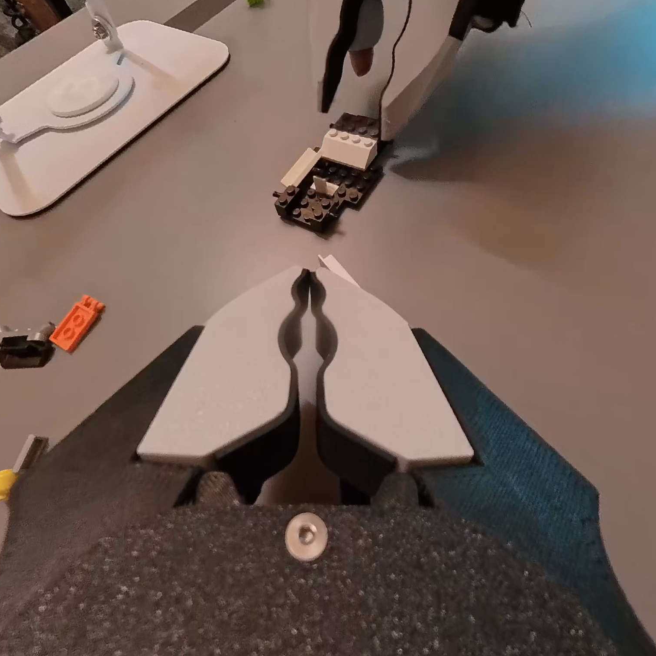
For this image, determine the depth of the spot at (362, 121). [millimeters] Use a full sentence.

In camera coordinates, the spot at (362, 121) has a depth of 207 mm.

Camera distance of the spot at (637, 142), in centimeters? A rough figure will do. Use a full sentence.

In this image, the depth of the spot at (637, 142) is roughly 19 cm.

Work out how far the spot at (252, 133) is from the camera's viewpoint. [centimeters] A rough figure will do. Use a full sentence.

In camera coordinates, the spot at (252, 133) has a depth of 24 cm.

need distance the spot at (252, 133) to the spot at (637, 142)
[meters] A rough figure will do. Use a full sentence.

The 3D distance between the spot at (252, 133) and the spot at (637, 142) comes to 0.23 m.

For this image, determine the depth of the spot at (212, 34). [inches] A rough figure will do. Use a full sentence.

The estimated depth of the spot at (212, 34) from the camera is 12 in.

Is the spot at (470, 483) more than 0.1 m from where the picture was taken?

no

